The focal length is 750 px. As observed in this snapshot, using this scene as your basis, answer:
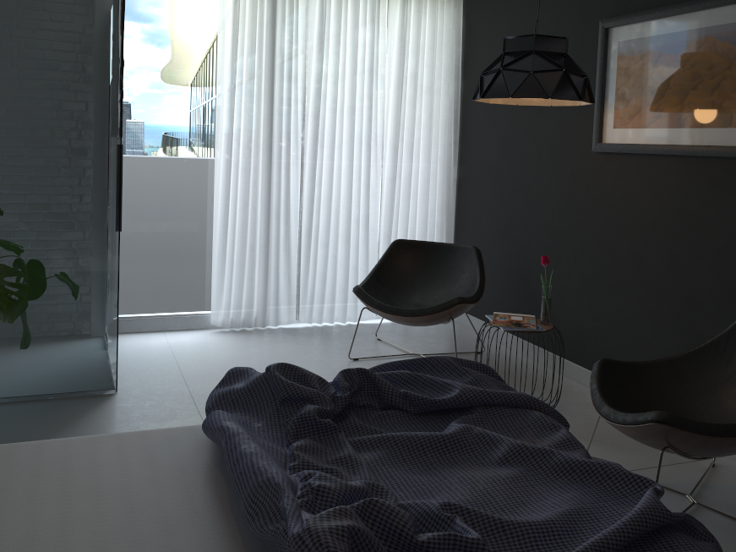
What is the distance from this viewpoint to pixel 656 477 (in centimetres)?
263

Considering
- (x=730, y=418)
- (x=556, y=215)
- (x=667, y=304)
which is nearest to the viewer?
(x=730, y=418)

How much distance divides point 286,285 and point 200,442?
3.09 m

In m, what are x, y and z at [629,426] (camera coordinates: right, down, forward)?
(0.92, 0.53, 2.69)

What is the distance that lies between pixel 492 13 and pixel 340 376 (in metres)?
3.68

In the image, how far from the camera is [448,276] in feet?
16.2

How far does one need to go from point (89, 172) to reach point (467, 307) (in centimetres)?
222

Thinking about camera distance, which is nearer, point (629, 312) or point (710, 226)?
point (710, 226)

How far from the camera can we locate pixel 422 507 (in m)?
1.68

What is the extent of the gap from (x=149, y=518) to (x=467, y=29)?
4529 mm

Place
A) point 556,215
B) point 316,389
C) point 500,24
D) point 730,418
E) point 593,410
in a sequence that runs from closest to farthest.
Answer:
point 316,389 < point 730,418 < point 593,410 < point 556,215 < point 500,24

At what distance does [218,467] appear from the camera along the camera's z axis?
2084 mm

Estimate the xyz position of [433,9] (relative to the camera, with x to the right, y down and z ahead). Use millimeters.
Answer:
(479, -1953, 5328)

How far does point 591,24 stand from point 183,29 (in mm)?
2624

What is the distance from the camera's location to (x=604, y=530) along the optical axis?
1536 millimetres

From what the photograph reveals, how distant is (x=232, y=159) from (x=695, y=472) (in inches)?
132

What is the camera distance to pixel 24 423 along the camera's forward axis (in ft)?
11.4

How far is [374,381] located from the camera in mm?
2262

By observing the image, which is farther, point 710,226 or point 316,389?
point 710,226

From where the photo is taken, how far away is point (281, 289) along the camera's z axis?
5.33 metres

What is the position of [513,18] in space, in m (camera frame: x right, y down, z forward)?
(0.97, -1.72, 4.85)

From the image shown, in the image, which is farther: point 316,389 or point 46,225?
point 46,225

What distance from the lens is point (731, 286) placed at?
334 cm
